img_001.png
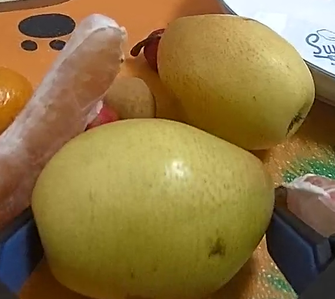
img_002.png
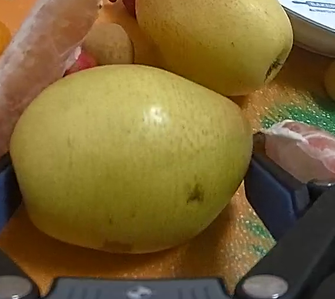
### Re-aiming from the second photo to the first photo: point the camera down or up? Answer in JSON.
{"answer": "up"}

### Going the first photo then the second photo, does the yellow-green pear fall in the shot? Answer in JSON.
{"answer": "no"}

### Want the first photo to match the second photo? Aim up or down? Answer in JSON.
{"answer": "down"}

